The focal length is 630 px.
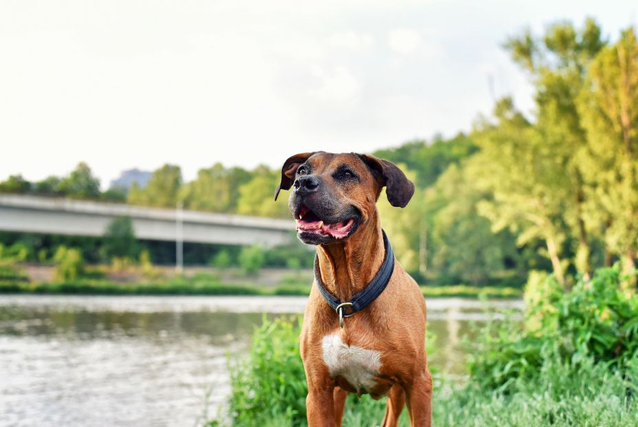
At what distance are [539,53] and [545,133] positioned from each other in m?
3.36

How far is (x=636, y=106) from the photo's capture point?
21.5 m

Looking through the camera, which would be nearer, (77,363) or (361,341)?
(361,341)

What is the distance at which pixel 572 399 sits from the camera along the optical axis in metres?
4.92

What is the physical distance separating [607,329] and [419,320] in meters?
3.10

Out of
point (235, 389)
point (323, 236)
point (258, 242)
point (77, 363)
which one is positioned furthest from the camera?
point (258, 242)

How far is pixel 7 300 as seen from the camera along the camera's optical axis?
36.1 metres

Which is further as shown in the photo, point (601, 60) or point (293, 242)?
point (293, 242)

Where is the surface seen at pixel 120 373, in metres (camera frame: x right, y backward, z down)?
(-4.08, -13.06, 3.30)

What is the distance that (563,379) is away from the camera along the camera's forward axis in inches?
212

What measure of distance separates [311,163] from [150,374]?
1086cm

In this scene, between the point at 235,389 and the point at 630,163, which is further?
the point at 630,163

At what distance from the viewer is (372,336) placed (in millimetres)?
3328

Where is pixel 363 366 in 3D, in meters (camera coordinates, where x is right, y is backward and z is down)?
(0.23, -3.34, 0.80)

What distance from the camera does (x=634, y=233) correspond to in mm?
20484

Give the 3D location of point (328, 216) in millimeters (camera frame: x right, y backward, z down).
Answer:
(45, -3047, 16)

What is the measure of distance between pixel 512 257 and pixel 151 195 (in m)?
44.8

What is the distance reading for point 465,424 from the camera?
16.0ft

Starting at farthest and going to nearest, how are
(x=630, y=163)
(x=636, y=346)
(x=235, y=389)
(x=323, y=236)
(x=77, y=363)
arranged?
(x=630, y=163)
(x=77, y=363)
(x=235, y=389)
(x=636, y=346)
(x=323, y=236)

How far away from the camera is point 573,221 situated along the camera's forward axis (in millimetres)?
25062

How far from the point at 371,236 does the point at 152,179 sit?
256 feet

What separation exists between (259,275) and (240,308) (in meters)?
23.7

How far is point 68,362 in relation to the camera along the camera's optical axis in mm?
14312
